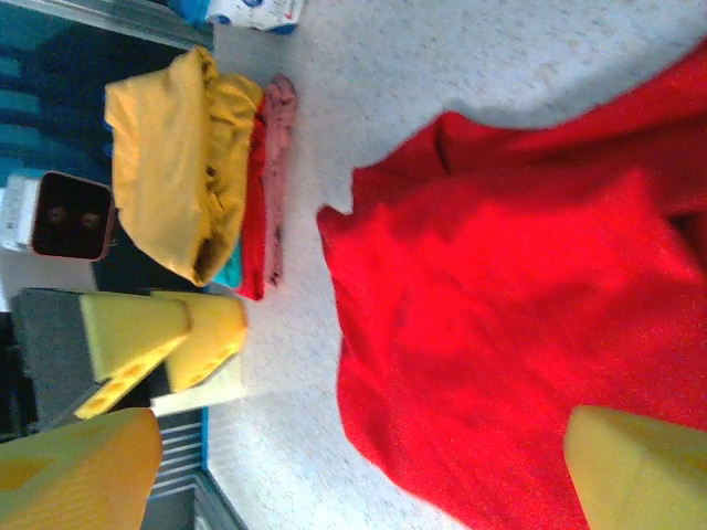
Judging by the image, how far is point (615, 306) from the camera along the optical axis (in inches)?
6.29

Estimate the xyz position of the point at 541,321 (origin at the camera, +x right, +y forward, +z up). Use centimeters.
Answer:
(8.0, 18.4, -2.2)

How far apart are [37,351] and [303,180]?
290 millimetres

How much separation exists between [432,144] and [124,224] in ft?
1.45

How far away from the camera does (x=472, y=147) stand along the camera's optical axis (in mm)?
241

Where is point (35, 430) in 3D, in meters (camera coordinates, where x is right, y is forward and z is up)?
(-0.131, 0.176, -0.066)

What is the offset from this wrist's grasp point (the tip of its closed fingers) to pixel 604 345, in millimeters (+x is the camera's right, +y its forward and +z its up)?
(94, 71, 6)

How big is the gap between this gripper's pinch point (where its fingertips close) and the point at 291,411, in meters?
0.38

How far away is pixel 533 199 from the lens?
169 millimetres

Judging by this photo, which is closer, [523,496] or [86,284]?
[523,496]

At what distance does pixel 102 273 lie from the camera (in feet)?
2.08

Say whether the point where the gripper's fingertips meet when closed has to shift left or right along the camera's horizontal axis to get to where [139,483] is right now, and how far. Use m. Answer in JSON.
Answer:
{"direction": "left", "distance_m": 0.045}

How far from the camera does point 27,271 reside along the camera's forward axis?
0.697 ft

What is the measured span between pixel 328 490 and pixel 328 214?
0.27m

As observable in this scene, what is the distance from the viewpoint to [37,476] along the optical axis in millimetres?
66

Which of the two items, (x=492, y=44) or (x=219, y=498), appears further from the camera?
(x=219, y=498)

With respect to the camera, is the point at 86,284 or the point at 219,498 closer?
the point at 86,284

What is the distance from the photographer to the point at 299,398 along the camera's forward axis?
43.6 cm

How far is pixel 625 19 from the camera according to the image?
0.616 ft

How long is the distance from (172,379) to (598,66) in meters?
0.26

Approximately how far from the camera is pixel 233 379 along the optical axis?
0.55m

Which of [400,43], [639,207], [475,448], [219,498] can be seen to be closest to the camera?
[639,207]

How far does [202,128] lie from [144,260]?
354mm

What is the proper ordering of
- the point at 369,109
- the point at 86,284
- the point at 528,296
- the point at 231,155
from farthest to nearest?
the point at 231,155 → the point at 369,109 → the point at 86,284 → the point at 528,296

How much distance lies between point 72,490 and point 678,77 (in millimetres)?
209

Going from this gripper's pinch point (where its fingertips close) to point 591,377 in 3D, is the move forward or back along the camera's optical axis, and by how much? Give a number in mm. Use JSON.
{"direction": "forward", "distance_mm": 74}

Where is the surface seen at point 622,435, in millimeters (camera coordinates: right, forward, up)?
(47, 75, -29)
